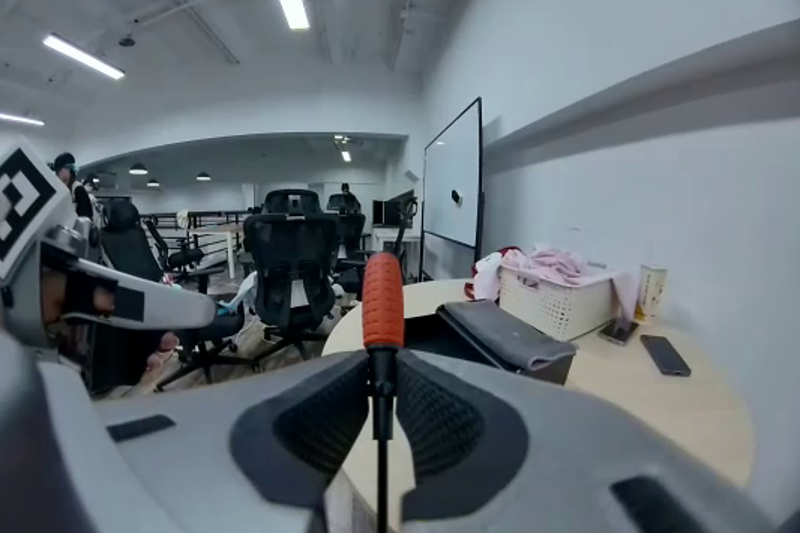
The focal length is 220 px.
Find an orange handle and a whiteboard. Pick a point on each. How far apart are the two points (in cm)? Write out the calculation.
Orange handle: pixel (381, 283), depth ≈ 12.5 cm
Whiteboard: pixel (455, 156), depth ≈ 149.5 cm
Offset in the image plane ≈ 80.0 cm
Depth offset = 149.5 − 12.5 = 137.0 cm
Distance = √(offset in the image plane² + depth offset²) = √(80.0² + 137.0²) = 158.6 cm
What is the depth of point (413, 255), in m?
2.98
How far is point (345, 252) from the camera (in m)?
2.53
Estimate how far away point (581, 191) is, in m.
0.77
